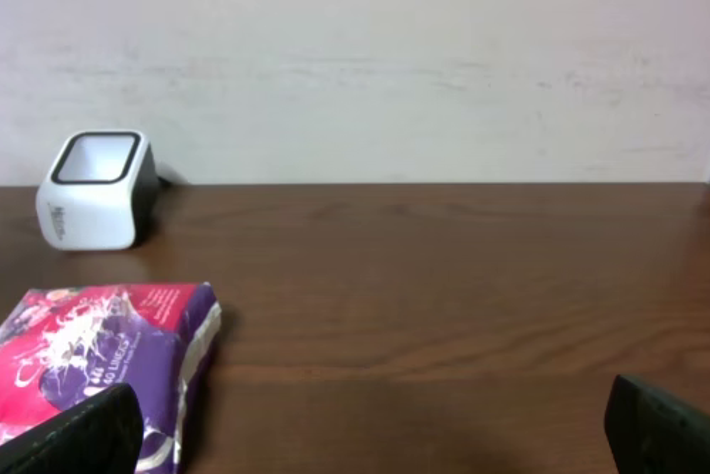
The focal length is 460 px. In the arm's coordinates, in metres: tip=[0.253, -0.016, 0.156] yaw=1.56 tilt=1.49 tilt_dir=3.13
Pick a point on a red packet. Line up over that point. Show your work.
Red packet: pixel (86, 363)
Going straight down, the gripper lands: below the picture
Gap right in the picture ≈ -0.147 m
Gap up in the picture ≈ 0.117 m
Picture right, in the arm's axes = (cos(yaw), sin(yaw)) = (cos(1.56), sin(1.56)) = (0.011, 1.000)
Picture up, in the arm's axes = (-sin(yaw), cos(yaw)) = (-1.000, 0.011)
Move = gap right × picture right + gap up × picture up = -0.147 × (0.011, 1.000) + 0.117 × (-1.000, 0.011) = (-0.119, -0.146) m
Target = tip + move = (0.253, -0.016) + (-0.119, -0.146) = (0.134, -0.162) m
Length of the move = √((-0.119)² + (-0.146)²) = 0.188 m
Lined up before the move (within 0.02 m)? 0.188 ≥ 0.02, so no
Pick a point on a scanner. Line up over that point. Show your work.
Scanner: pixel (97, 188)
Going straight down, the gripper lands: below the picture
Gap right in the picture ≈ -0.251 m
Gap up in the picture ≈ 0.336 m
Picture right, in the arm's axes = (cos(yaw), sin(yaw)) = (cos(1.56), sin(1.56)) = (0.011, 1.000)
Picture up, in the arm's axes = (-sin(yaw), cos(yaw)) = (-1.000, 0.011)
Move = gap right × picture right + gap up × picture up = -0.251 × (0.011, 1.000) + 0.336 × (-1.000, 0.011) = (-0.339, -0.247) m
Target = tip + move = (0.253, -0.016) + (-0.339, -0.247) = (-0.086, -0.263) m
Length of the move = √((-0.339)² + (-0.247)²) = 0.419 m
Lined up before the move (within 0.02 m)? 0.419 ≥ 0.02, so no
